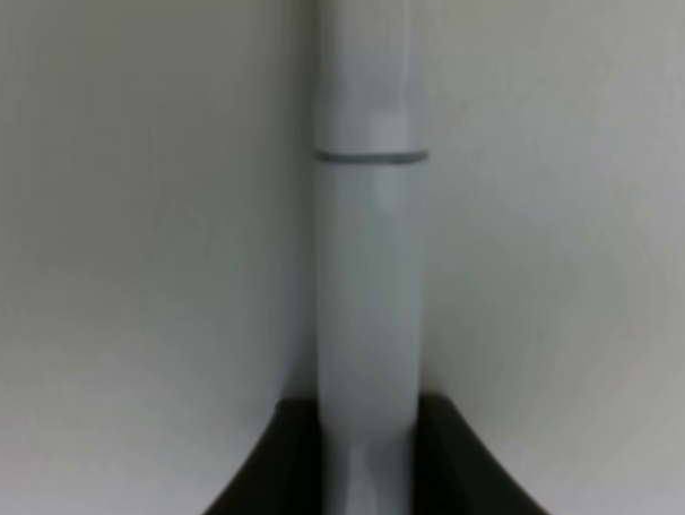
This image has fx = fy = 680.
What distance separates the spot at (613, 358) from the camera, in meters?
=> 0.111 m.
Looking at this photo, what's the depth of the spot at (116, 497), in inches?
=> 4.7 in.
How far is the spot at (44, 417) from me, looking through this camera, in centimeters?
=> 11.3 cm.
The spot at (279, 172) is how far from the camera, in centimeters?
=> 9.8 cm.
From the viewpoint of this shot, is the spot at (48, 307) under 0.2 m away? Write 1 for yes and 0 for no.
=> 1
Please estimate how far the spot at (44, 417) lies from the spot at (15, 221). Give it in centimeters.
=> 3.3 cm.
